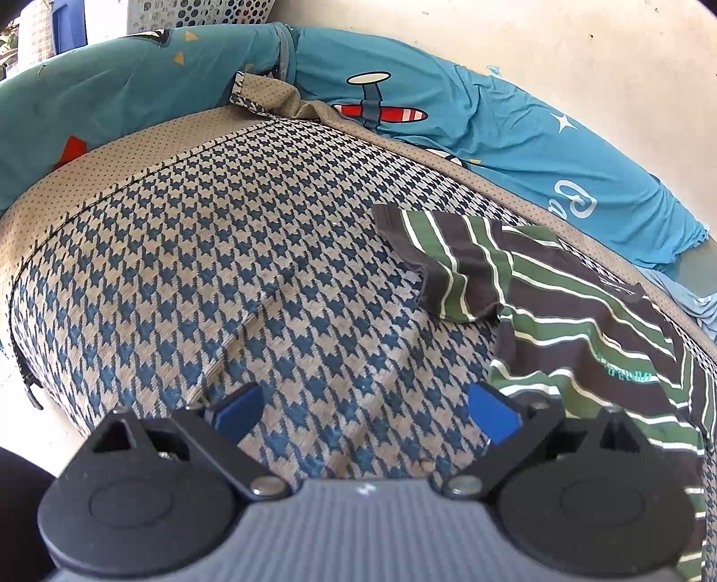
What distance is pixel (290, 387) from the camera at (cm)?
20 cm
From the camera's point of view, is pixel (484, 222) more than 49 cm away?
no
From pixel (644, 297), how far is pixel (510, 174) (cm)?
29 cm
